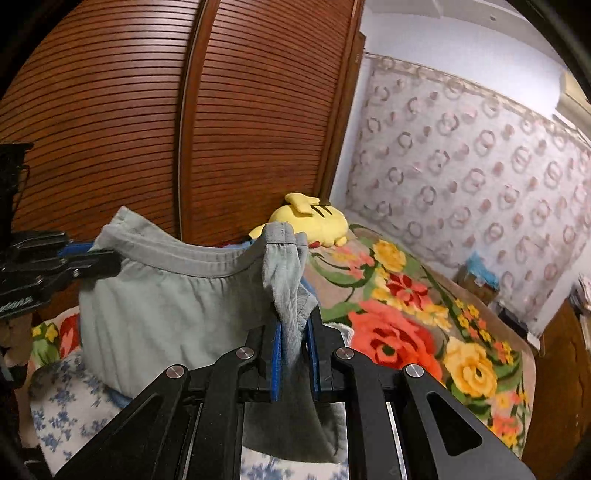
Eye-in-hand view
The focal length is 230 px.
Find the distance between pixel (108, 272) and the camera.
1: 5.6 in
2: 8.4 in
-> 1
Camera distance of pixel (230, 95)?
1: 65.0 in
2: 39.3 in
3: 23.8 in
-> 3
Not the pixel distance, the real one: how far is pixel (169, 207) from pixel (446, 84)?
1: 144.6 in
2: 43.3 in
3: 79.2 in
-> 3
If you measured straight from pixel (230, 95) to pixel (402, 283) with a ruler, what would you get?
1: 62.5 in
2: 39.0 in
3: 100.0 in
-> 2
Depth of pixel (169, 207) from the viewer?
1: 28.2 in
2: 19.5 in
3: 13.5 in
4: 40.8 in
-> 1
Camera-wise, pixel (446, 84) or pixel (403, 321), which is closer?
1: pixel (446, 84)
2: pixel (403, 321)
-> 2
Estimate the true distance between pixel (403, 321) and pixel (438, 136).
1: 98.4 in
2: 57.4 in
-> 2
